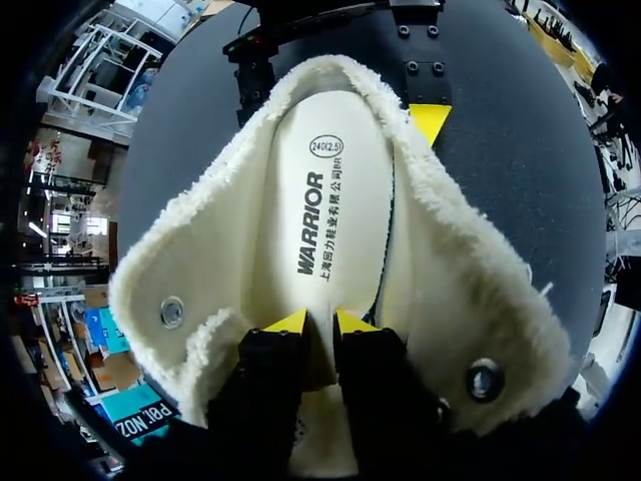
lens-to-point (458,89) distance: 9.3 centimeters
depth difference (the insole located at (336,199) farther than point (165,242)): 4.1 centimeters
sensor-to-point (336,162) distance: 8.8 centimeters
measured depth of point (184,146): 17.9 centimeters
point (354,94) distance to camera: 8.2 centimeters
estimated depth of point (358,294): 9.7 centimeters
